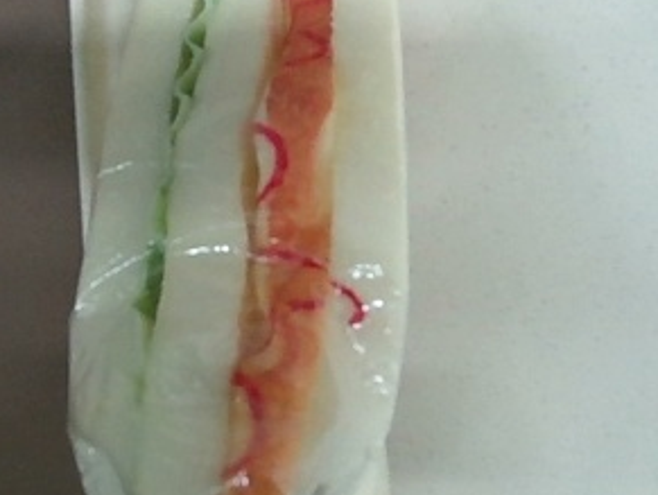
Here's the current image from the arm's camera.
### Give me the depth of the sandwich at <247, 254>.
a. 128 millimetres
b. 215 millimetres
a

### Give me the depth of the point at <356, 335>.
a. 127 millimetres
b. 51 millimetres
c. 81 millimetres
a

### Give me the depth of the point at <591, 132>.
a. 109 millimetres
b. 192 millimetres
b

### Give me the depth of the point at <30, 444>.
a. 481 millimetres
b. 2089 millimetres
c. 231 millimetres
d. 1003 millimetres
c

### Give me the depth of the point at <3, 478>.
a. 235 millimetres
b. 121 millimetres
a

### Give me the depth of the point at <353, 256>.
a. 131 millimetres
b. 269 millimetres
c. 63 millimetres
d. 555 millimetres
a

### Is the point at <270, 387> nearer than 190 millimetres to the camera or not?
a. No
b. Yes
b

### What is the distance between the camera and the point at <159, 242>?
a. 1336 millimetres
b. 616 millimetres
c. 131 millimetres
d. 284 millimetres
c

